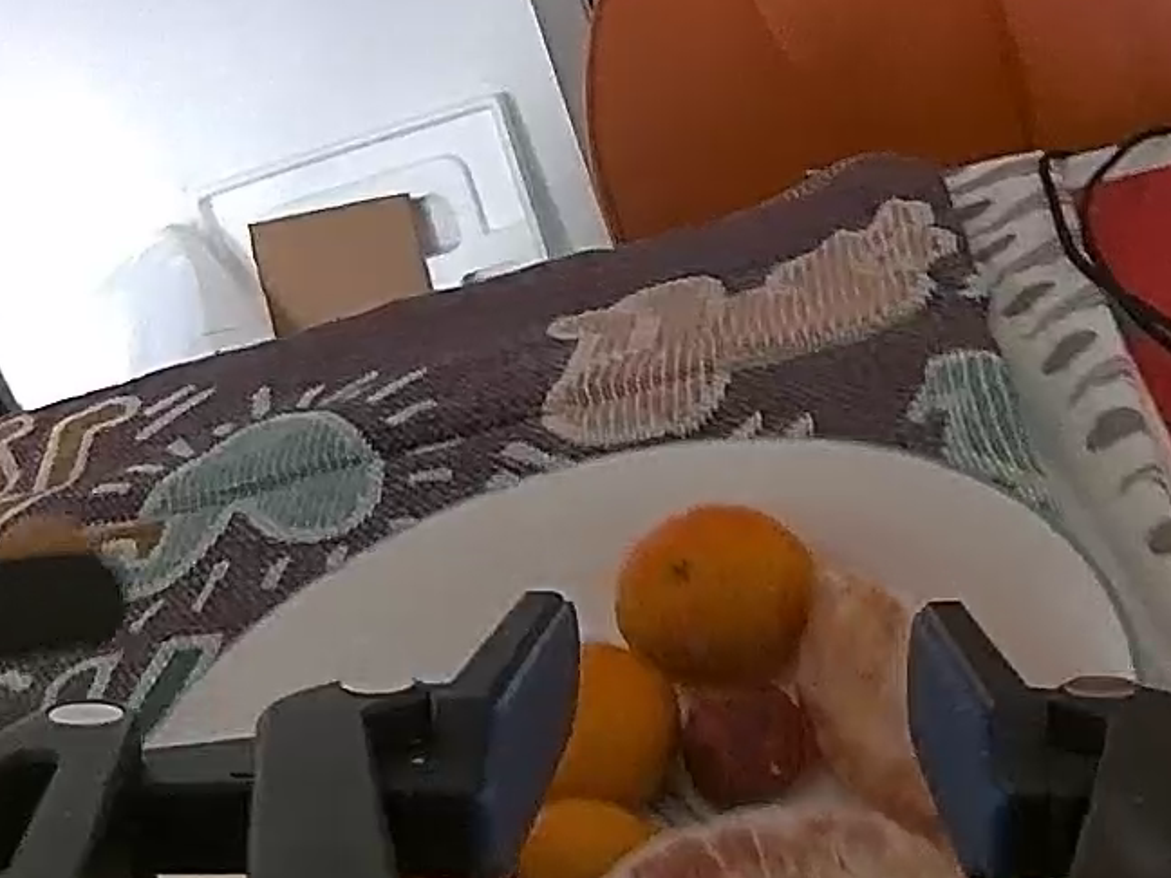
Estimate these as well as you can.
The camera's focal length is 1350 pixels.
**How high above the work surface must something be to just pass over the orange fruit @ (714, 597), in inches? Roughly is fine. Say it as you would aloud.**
two inches

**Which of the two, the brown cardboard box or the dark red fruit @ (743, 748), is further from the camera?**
the brown cardboard box

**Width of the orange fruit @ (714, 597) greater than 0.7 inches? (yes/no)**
yes

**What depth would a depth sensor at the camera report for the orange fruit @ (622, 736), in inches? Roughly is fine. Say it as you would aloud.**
ten inches

